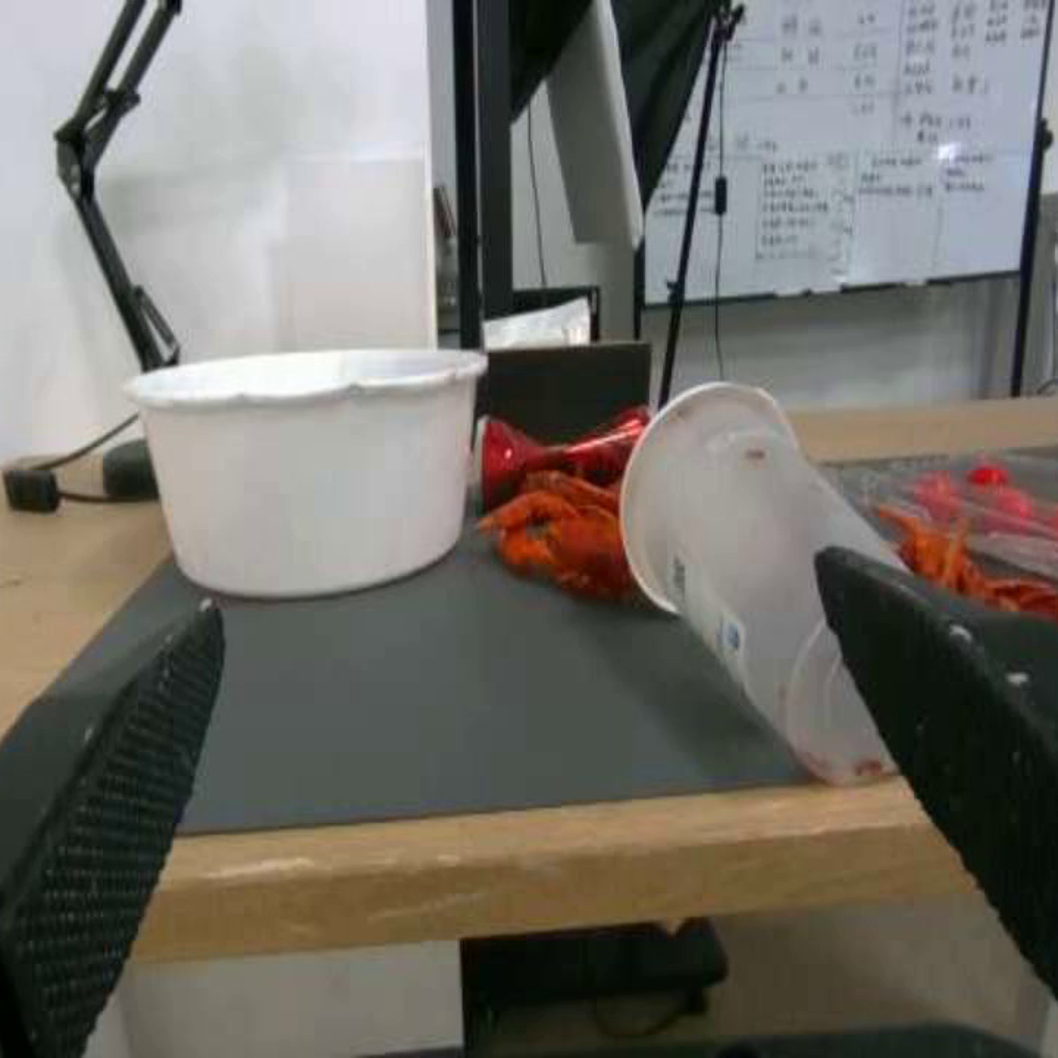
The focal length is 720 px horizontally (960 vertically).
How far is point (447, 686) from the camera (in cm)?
30.0
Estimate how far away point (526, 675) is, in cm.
30.6
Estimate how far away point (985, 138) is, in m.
2.515
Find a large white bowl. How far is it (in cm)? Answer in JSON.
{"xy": [310, 468], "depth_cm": 36.8}
